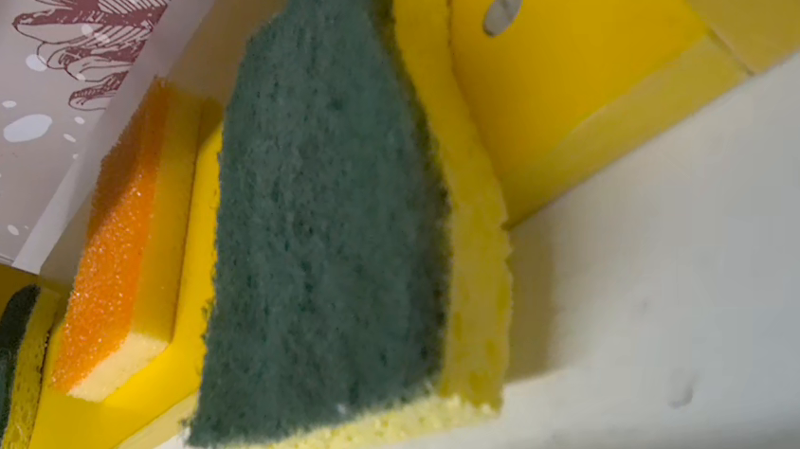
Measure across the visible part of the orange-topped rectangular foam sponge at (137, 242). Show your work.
Physical span ≈ 12.2 cm
Opposite edges: (100, 399), (175, 89)
Apparent span = sqrt((175 - 100)^2 + (399 - 89)^2) = 319 px
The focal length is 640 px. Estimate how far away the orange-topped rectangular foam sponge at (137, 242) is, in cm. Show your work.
Depth = focal length * physical span / apparent span = 640 * 12.2 / 319 = 24.5 cm
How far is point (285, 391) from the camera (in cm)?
11.2
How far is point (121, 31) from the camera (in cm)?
55.3
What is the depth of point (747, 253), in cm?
8.6
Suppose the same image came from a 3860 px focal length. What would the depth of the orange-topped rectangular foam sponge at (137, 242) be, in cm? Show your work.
Depth = focal length * physical span / apparent span = 3860 * 12.2 / 319 = 147.6 cm
